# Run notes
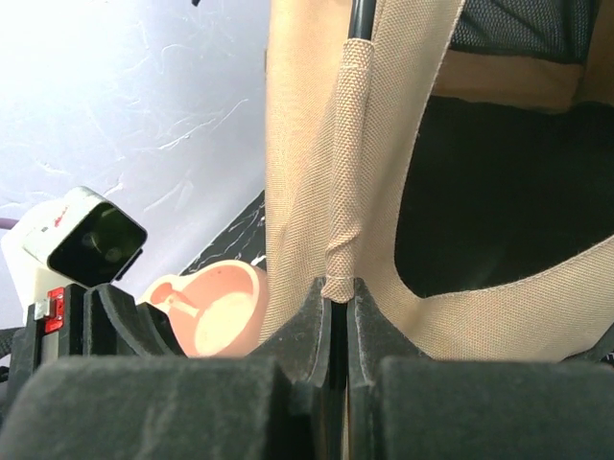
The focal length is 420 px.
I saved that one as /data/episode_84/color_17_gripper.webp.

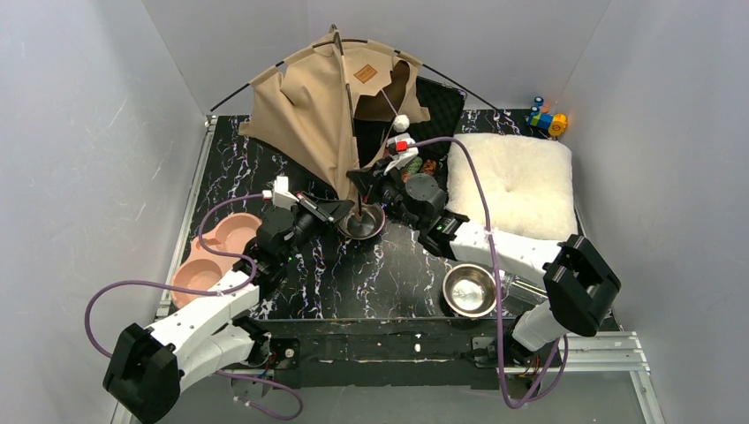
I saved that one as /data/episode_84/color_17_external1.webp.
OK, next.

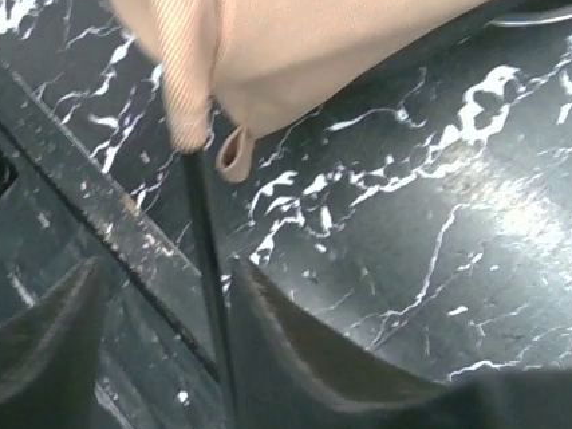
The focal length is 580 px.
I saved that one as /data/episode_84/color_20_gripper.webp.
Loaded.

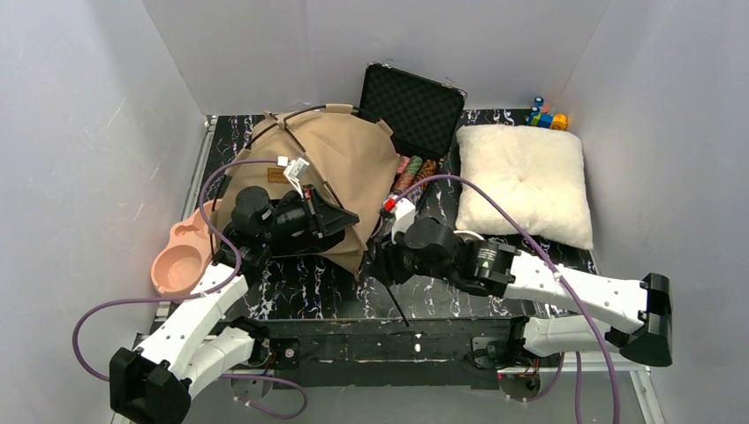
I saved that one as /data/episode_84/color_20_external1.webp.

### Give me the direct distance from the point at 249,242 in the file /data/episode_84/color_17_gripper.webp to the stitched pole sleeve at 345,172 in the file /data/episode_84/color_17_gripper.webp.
around 0.529 meters

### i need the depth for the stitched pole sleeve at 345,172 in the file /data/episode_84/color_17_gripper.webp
around 0.106 meters

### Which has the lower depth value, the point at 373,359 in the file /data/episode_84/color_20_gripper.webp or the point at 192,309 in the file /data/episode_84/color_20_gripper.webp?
the point at 373,359 in the file /data/episode_84/color_20_gripper.webp

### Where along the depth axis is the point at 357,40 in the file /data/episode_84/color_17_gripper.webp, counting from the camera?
around 0.104 meters

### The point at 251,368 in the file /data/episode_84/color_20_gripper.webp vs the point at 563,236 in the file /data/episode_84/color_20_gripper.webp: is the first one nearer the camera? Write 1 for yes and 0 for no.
1

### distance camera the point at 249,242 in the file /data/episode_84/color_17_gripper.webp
around 0.626 meters

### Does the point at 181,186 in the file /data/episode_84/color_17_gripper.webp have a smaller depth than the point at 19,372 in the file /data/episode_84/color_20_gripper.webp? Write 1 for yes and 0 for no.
0

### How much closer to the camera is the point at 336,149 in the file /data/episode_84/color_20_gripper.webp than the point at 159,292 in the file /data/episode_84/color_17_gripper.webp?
0.215 meters

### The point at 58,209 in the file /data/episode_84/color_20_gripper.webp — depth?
around 0.378 meters

